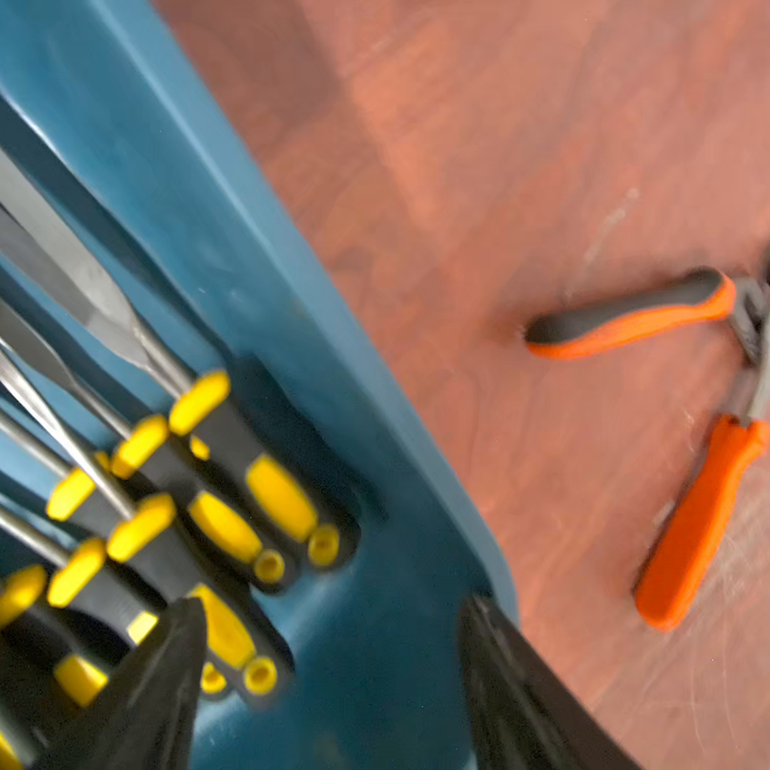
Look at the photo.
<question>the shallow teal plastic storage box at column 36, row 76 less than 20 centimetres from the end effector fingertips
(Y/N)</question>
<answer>Y</answer>
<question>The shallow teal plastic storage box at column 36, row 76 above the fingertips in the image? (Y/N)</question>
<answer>Y</answer>
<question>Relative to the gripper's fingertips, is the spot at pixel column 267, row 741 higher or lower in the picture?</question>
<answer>lower</answer>
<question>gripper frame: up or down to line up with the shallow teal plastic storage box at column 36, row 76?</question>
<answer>up</answer>
